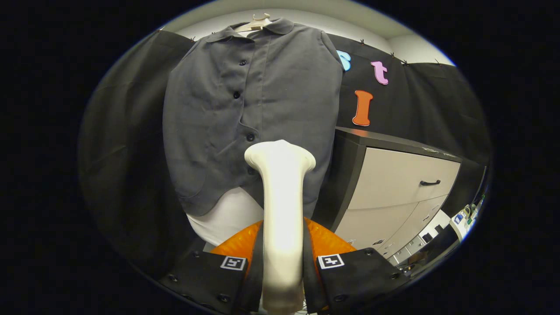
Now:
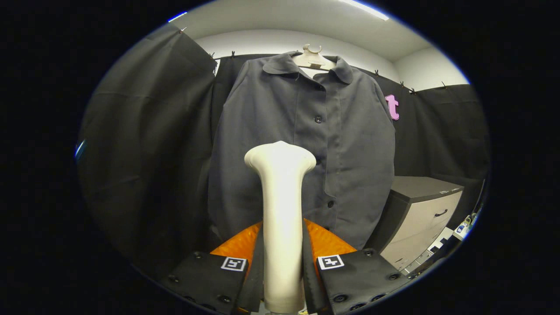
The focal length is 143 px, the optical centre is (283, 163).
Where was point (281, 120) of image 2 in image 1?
[211, 70]
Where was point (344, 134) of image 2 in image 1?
[269, 70]
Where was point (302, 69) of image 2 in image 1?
[240, 32]
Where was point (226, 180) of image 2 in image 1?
[168, 124]
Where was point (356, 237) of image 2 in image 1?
hidden
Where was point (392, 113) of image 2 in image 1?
[380, 78]
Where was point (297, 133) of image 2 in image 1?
[222, 76]
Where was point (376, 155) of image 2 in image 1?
[308, 89]
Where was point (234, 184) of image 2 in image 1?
[173, 127]
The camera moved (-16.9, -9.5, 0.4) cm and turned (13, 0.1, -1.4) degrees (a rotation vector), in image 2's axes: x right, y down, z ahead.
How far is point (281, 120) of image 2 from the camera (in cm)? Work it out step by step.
Same point in image 1: (211, 70)
Lens distortion: too large to triangulate
Depth ≈ 29.9 cm
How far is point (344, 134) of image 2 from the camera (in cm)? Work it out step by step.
Same point in image 1: (269, 70)
Lens distortion: too large to triangulate
Depth ≈ 30.3 cm
